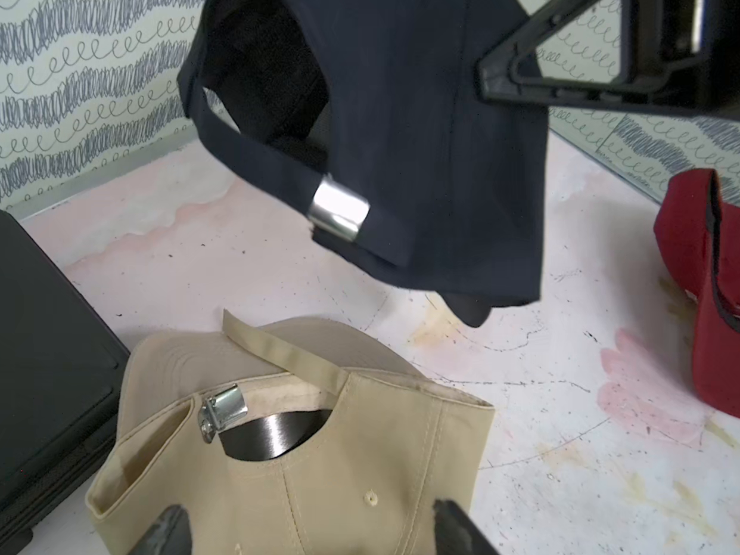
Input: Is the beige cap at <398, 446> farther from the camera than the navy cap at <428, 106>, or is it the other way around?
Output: The beige cap.
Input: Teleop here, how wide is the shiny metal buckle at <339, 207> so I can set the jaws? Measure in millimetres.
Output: 22 millimetres.
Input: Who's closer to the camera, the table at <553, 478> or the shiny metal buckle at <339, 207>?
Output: The shiny metal buckle.
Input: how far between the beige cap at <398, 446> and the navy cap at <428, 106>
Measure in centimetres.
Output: 17.9 centimetres.
